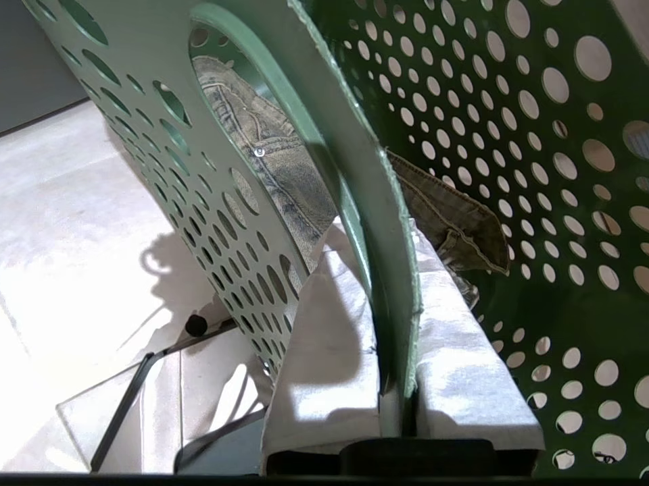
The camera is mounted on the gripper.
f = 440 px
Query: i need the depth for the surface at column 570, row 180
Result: 0.197 m.
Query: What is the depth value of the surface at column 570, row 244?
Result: 0.209 m.
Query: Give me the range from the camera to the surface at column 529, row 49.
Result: 0.187 m.
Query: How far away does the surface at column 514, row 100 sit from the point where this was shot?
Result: 0.203 m.
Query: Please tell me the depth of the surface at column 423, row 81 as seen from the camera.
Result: 0.248 m.
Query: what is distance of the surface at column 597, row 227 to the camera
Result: 0.194 m.
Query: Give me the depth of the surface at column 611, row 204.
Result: 0.185 m.
